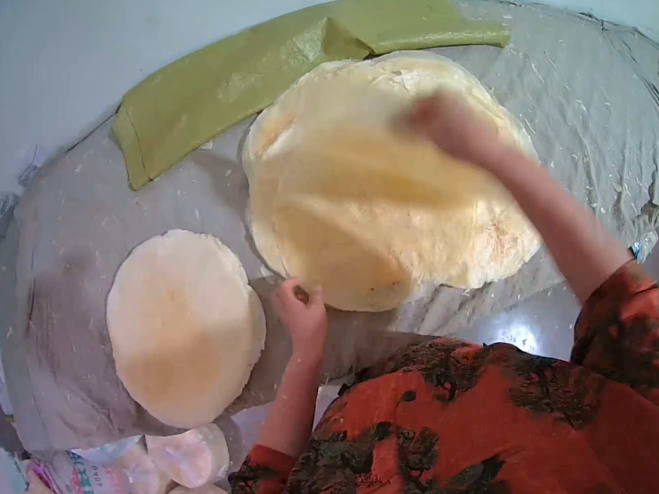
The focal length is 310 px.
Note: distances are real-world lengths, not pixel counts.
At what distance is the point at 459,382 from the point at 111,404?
2.353ft

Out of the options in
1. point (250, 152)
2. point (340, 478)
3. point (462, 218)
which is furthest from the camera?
point (250, 152)

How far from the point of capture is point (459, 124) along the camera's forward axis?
0.253m

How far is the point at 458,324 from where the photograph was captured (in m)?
0.513

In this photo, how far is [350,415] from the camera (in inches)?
11.02

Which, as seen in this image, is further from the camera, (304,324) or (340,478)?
(304,324)

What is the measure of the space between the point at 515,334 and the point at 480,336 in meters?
0.186

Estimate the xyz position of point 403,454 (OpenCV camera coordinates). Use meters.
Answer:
(0.055, 0.161, 0.196)

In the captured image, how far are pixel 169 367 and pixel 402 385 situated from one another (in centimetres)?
45.3

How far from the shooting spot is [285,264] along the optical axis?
552mm

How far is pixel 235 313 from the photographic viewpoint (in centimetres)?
52.1

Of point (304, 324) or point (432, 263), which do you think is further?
point (432, 263)

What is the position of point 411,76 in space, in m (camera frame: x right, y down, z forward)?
(0.170, -0.384, 0.593)

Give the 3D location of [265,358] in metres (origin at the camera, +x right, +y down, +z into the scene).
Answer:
(-0.115, 0.192, 0.511)

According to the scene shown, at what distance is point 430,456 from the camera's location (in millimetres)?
191

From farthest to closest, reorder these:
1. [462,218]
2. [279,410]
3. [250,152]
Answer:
[250,152] > [462,218] > [279,410]

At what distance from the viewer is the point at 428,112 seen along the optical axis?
0.274 meters

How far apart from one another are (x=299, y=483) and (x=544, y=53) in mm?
1198

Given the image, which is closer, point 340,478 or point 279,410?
point 340,478

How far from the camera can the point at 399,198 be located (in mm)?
530

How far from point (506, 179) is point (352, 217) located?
0.318m

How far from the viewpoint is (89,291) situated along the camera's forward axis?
59.8 cm

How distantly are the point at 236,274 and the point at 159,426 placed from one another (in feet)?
1.220
